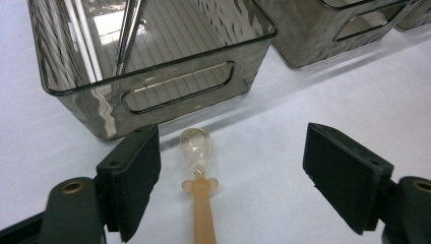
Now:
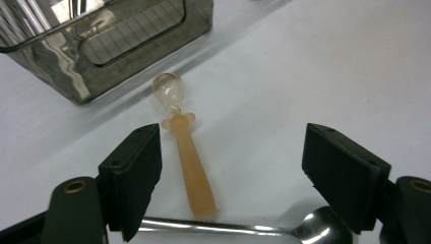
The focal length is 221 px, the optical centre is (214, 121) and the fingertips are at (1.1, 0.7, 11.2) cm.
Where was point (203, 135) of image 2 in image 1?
[223, 203]
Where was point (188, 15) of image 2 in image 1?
[232, 79]
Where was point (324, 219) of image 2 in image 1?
out of view
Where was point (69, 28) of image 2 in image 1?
[120, 82]
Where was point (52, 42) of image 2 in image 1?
[100, 91]
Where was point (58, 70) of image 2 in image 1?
[95, 113]
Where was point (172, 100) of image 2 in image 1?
[196, 157]
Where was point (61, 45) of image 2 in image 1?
[107, 94]
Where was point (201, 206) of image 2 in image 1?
out of view
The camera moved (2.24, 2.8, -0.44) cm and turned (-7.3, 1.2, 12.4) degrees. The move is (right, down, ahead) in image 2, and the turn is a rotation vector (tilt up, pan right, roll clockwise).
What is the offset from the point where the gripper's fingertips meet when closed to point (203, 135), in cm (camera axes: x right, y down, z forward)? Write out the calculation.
Same point in image 1: (223, 203)
Lens distortion: small
Without the rotation = (223, 203) rotated by (7.3, -1.2, -12.4) degrees = (232, 169)
Disparity in y = 169 - 135 = 34 px
Pixels from centre = 169 - 121 = 48 px
Depth = (focal length · move down - pixels from centre · move ahead) / disparity = (221 · 2.8 - 48 · (-0.44)) / 34 = (618.8 - (-21.12)) / 34 = 639.92 / 34 = 18.8 cm
Right of the camera = (x - centre x) · depth / focal length = (203 - 214) · 18.8 / 221 = -0.9 cm
Down from the camera = (y - centre y) · depth / focal length = (135 - 121) · 18.8 / 221 = 1.2 cm
Offset = (right, down, depth) - fingertips = (-0.9, 1.2, 18.8) - (1.1, 0.7, 11.2) = (-2.0, 0.5, 7.6) cm
Would closing now pinch that exact spot? no
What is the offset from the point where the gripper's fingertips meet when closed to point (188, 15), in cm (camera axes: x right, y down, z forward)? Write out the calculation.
Same point in image 1: (232, 79)
Lens distortion: small
Without the rotation = (232, 79) rotated by (7.3, -1.2, -12.4) degrees = (215, 47)
Disparity in y = 47 - 15 = 32 px
Pixels from centre = 47 - 121 = -74 px
Depth = (focal length · move down - pixels from centre · move ahead) / disparity = (221 · 2.8 - (-74) · (-0.44)) / 32 = (618.8 - 32.56) / 32 = 586.24 / 32 = 18.3 cm
Right of the camera = (x - centre x) · depth / focal length = (188 - 214) · 18.3 / 221 = -2.2 cm
Down from the camera = (y - centre y) · depth / focal length = (15 - 121) · 18.3 / 221 = -8.8 cm
Offset = (right, down, depth) - fingertips = (-2.2, -8.8, 18.3) - (1.1, 0.7, 11.2) = (-3.3, -9.5, 7.1) cm
Would closing now pinch that exact spot? no
